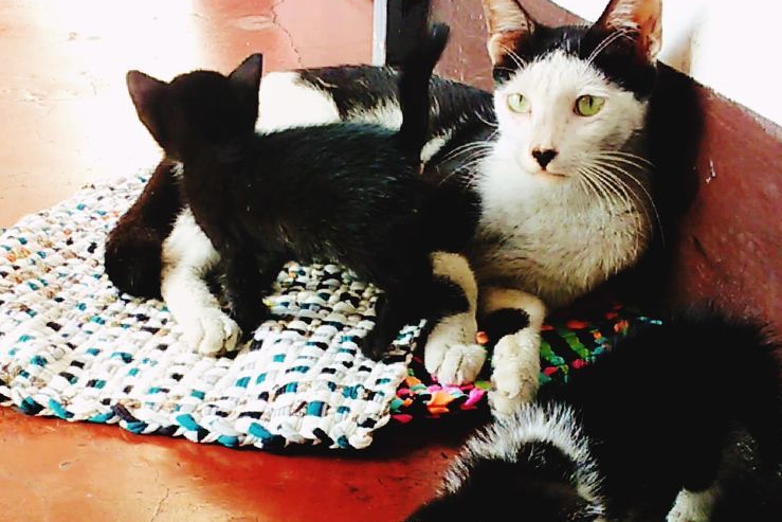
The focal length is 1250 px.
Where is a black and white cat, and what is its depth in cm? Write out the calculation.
Location: (483, 165)
Opposite edges: (126, 291), (641, 125)
Apparent size = sqrt((641 - 126)^2 + (291 - 125)^2) = 541 px
True size: about 38.9 cm
Distance = focal length * true size / apparent size = 1250 * 38.9 / 541 = 89.9 cm
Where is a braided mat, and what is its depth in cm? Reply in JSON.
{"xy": [176, 388], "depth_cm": 86.7}
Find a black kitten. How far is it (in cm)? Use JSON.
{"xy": [590, 487], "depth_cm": 66.7}
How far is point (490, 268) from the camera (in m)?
0.929
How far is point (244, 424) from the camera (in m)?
0.825
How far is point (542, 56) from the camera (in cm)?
86.5
